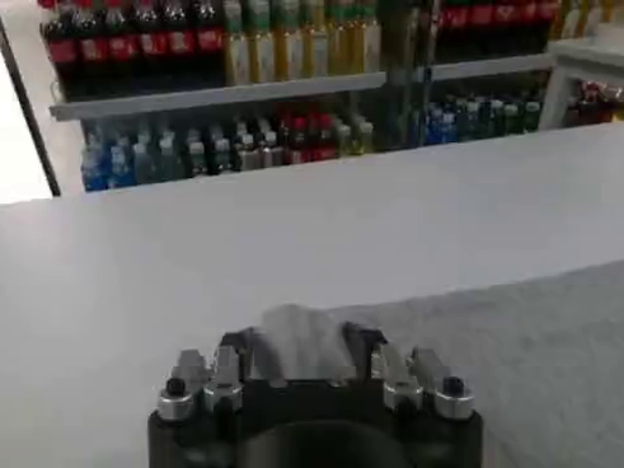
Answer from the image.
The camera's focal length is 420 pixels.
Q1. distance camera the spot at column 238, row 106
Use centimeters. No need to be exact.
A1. Approx. 124 cm.

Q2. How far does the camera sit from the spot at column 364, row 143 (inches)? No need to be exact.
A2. Approx. 51 in.

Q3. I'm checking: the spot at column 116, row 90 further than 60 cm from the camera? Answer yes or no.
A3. Yes.

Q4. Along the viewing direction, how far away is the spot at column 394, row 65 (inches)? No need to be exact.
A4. Approx. 46 in.

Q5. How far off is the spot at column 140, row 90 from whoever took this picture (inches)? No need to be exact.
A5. Approx. 41 in.

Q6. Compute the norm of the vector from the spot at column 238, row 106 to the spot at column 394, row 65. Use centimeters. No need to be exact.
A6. Approx. 45 cm.

